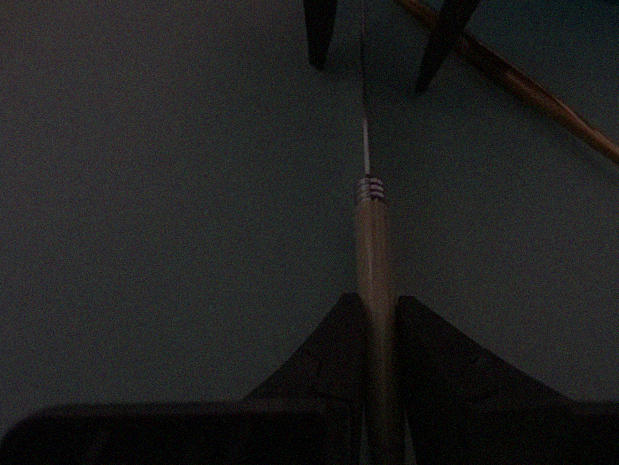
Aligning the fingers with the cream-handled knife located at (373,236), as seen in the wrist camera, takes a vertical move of 1.8 cm up.
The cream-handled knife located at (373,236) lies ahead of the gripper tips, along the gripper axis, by 0.9 cm.
